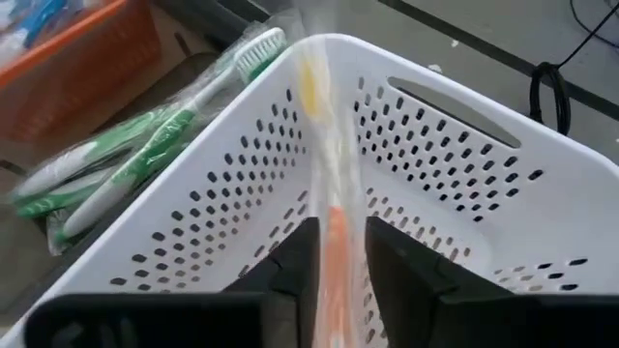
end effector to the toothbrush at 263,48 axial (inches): 2.8
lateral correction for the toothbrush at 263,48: left
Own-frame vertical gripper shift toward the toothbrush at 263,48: up
